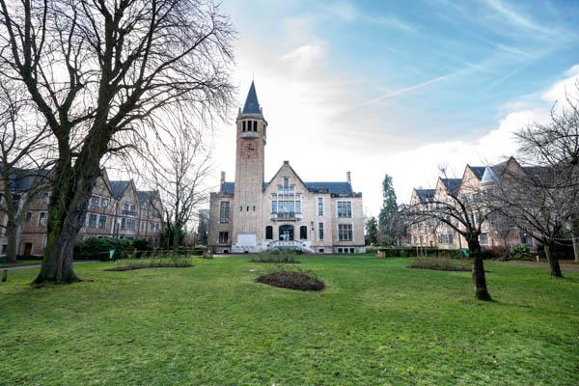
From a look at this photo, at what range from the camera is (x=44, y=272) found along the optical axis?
11.2m

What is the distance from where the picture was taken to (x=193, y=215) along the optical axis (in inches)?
1523

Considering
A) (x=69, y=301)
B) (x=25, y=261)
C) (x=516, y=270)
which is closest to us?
(x=69, y=301)

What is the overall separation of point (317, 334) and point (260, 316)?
6.02ft

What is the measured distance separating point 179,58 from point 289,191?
35556 millimetres

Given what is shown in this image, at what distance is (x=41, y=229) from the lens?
114 ft

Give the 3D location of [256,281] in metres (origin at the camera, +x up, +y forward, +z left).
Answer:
(-3.88, 12.43, 1.46)

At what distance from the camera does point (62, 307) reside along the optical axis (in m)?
7.54

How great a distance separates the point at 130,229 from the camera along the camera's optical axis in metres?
49.4

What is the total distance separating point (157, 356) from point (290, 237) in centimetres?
4039

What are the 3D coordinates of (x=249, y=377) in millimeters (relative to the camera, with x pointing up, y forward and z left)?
(-2478, 3789, 537)

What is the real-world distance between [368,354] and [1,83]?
37.5 feet

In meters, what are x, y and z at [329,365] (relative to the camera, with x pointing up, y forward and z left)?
(-2.57, 4.21, -0.60)

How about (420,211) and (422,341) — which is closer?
(422,341)

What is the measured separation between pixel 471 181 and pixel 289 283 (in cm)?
4377

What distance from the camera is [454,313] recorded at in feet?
24.0

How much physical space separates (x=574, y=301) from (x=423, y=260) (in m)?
12.1

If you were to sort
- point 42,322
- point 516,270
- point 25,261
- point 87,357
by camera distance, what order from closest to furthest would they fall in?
point 87,357, point 42,322, point 516,270, point 25,261

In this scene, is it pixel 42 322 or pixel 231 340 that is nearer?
pixel 231 340

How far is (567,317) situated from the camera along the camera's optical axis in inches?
282

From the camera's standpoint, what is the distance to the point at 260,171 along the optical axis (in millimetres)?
45250

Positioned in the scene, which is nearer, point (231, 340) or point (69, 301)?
point (231, 340)

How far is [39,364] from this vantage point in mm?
4109
